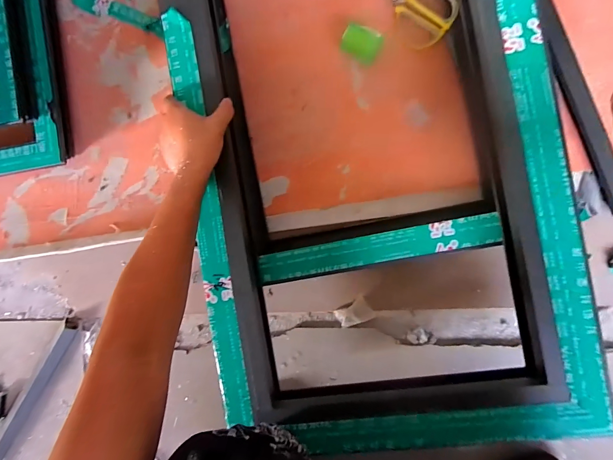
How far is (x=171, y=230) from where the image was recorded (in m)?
0.385

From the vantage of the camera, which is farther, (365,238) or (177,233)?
(365,238)

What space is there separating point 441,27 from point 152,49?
0.497m

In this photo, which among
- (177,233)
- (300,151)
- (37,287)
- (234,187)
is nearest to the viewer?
(177,233)

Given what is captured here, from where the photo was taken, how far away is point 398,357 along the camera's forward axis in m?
0.606

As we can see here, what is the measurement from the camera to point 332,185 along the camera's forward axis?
582mm

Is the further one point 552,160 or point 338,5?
point 338,5

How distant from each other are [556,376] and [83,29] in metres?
0.943

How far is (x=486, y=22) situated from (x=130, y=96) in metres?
0.582

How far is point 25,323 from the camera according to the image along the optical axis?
666 millimetres

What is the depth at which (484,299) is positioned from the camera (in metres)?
0.570

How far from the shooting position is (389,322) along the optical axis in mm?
582

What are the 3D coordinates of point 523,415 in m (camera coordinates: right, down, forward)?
(0.262, 0.225, 0.428)

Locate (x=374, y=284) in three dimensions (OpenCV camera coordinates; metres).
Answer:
(0.113, 0.091, 0.582)

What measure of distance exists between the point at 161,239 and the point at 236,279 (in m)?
0.132

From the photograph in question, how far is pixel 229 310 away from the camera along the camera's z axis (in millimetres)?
476

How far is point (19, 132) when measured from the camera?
0.915 meters

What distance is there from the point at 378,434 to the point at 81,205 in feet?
2.128

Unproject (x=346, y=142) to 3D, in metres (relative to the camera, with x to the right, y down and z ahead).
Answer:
(0.065, -0.147, 0.581)

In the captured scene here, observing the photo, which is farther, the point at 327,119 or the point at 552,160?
the point at 327,119

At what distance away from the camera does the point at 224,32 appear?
23.22 inches

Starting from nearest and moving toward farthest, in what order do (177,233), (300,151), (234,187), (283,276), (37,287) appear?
(177,233) < (234,187) < (283,276) < (300,151) < (37,287)

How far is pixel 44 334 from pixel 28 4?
1.968ft
